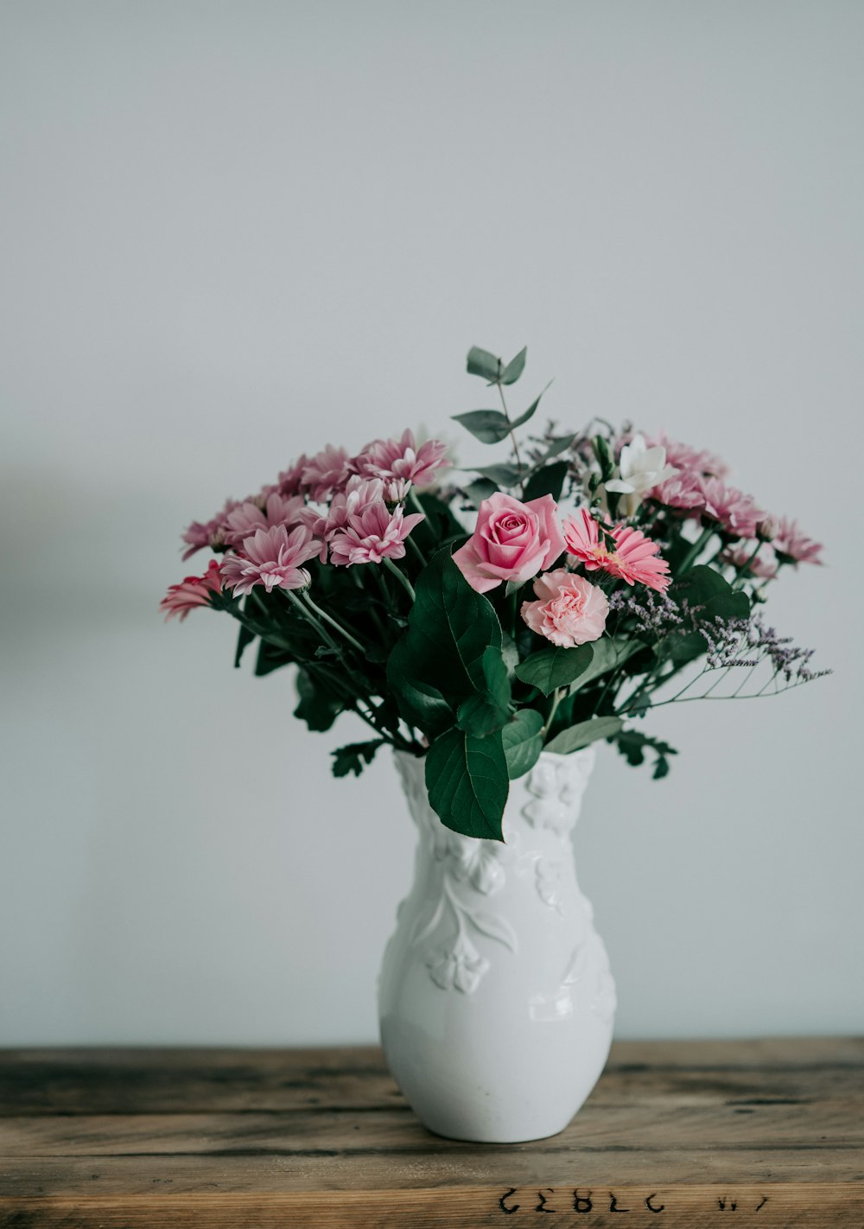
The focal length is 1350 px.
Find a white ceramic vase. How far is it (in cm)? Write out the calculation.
Position in the image: (497, 969)
Edge pixels: (486, 1142), (541, 754)
Size in the image = sqrt((541 - 486)^2 + (1142 - 754)^2) = 392 px
Real size ≈ 22.0 cm
Depth = focal length * real size / size in the image = 1350 * 22.0 / 392 = 75.8 cm
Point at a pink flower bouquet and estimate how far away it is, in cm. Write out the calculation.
Position in the image: (500, 594)
Edge pixels: (162, 603), (820, 559)
Size in the image = sqrt((820 - 162)^2 + (603 - 559)^2) = 659 px
Real size ≈ 36.0 cm
Depth = focal length * real size / size in the image = 1350 * 36.0 / 659 = 73.7 cm
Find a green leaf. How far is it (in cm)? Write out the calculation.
Position in the image: (441, 646)
Edge pixels: (424, 733), (448, 553)
Size in the image = sqrt((448 - 424)^2 + (733 - 553)^2) = 182 px
Real size ≈ 9.2 cm
Depth = focal length * real size / size in the image = 1350 * 9.2 / 182 = 68.2 cm
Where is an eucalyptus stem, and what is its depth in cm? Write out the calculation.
Position in the image: (512, 437)
Edge pixels: (499, 385), (524, 493)
Size in the image = sqrt((524 - 499)^2 + (493 - 385)^2) = 111 px
Real size ≈ 6.2 cm
Depth = focal length * real size / size in the image = 1350 * 6.2 / 111 = 75.4 cm
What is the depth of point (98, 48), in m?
0.947
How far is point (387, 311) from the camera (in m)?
0.967
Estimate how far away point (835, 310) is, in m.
0.985
